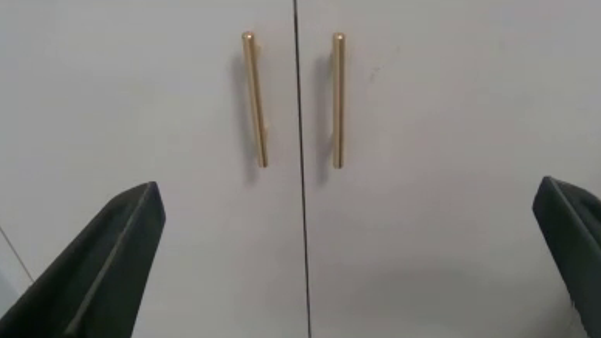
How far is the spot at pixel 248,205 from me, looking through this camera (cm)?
~66.0 cm
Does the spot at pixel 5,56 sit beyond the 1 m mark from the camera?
No
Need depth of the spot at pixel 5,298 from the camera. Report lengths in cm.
~75.8 cm
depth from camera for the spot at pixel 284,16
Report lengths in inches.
~19.8 in
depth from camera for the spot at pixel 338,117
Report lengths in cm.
~53.2 cm
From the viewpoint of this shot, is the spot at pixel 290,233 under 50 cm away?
No
